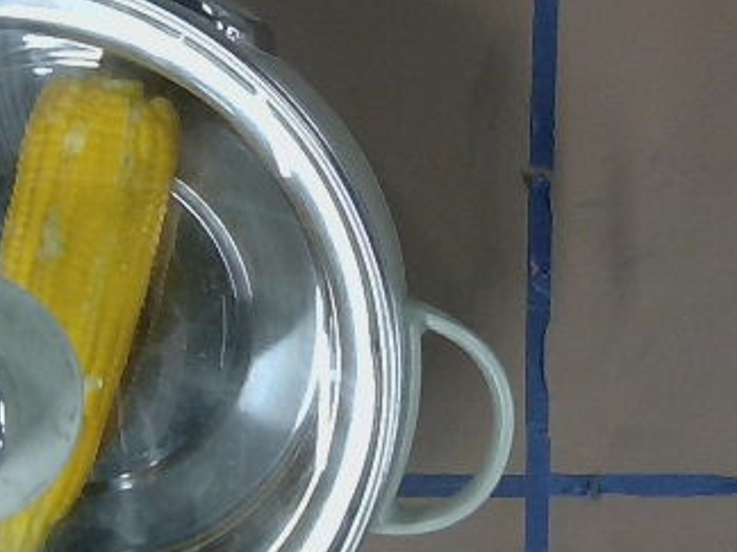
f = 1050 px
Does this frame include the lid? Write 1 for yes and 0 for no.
1

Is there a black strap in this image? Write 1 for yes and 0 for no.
0

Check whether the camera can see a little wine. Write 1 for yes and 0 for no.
0

